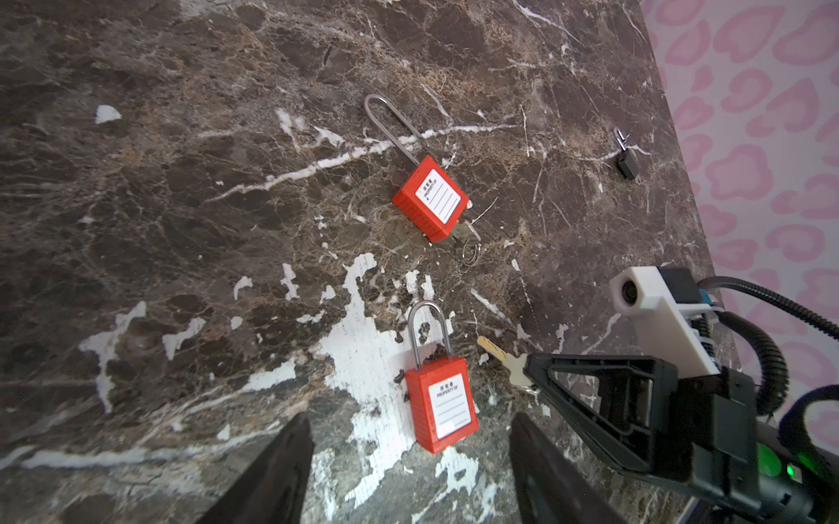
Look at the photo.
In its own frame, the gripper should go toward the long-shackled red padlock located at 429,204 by 1.8 centimeters right and 2.8 centimeters up.
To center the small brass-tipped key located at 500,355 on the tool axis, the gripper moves 7.4 centimeters right and 7.7 centimeters down.
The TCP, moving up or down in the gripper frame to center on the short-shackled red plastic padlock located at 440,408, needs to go 7.3 centimeters down.
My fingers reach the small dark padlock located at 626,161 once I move 28.9 centimeters right, 2.6 centimeters up and 33.0 centimeters forward.
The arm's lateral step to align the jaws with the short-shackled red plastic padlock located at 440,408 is 2.2 centimeters right.
